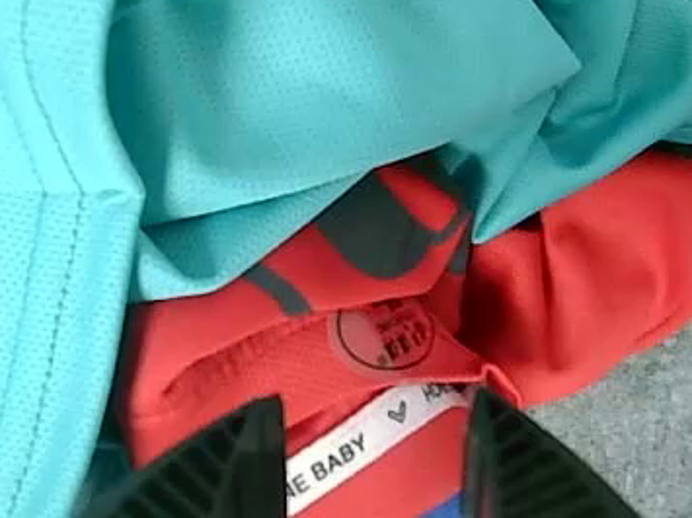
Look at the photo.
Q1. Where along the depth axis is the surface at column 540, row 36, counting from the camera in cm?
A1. 19.0

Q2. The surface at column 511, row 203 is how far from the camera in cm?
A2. 20.3

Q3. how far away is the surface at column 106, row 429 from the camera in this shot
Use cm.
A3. 16.4

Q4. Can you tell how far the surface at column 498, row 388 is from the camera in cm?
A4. 19.8

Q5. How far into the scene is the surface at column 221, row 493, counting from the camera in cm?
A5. 10.8

